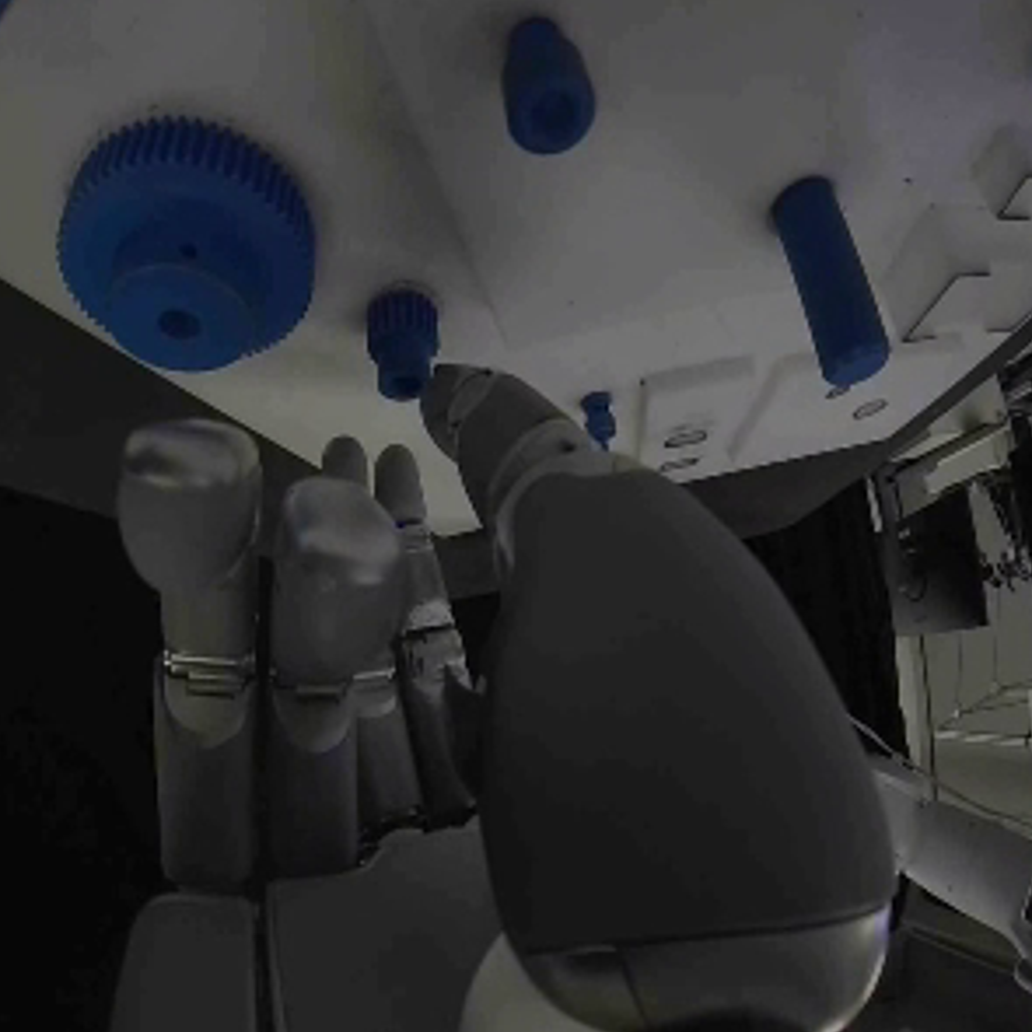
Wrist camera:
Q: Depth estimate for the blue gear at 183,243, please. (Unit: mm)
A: 72 mm
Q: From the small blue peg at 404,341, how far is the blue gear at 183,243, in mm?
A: 62 mm
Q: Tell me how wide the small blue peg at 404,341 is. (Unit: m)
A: 0.020 m
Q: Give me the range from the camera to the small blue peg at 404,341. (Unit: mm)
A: 123 mm
